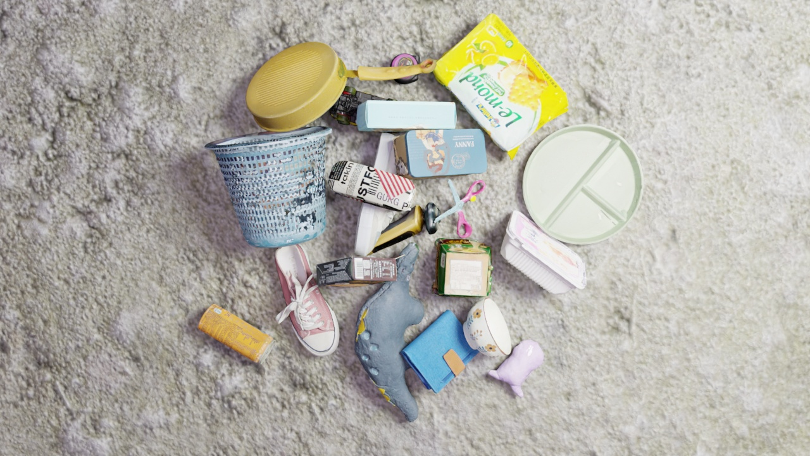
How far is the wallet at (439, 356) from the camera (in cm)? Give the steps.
Edges: (412, 368), (462, 323)
Real size across the line of sight ≈ 13.0 cm
Size in pixels = √((462 - 412)² + (368 - 323)²) = 67 px
Focal length ≈ 580 px
Distance from the camera = focal length × real size / size in pixels = 580 × 13.0 / 67 = 112.5 cm
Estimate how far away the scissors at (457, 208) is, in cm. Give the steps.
Edges: (479, 179), (462, 238)
Real size across the line of sight ≈ 11.7 cm
Size in pixels = √((479 - 462)² + (238 - 179)²) = 61 px
Distance from the camera = focal length × real size / size in pixels = 580 × 11.7 / 61 = 111.2 cm
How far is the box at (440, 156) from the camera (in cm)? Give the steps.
Edges: (395, 156), (485, 149)
Real size across the line of sight ≈ 17.0 cm
Size in pixels = √((485 - 395)² + (156 - 149)²) = 90 px
Distance from the camera = focal length × real size / size in pixels = 580 × 17.0 / 90 = 109.6 cm
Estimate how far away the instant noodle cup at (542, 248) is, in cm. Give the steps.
Edges: (506, 229), (584, 287)
Real size across the line of sight ≈ 18.3 cm
Size in pixels = √((584 - 506)² + (287 - 229)²) = 97 px
Distance from the camera = focal length × real size / size in pixels = 580 × 18.3 / 97 = 109.4 cm
